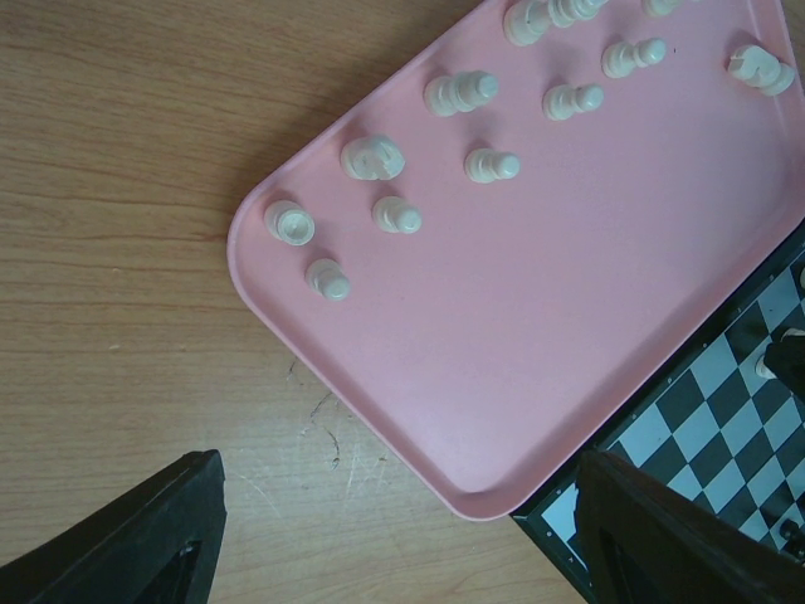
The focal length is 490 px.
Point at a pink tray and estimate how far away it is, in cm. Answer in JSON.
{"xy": [493, 332], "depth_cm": 25.6}
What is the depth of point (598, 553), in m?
0.084
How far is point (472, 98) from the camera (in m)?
0.185
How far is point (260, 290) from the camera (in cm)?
20.6
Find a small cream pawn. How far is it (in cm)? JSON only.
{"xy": [624, 57], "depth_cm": 23.3}
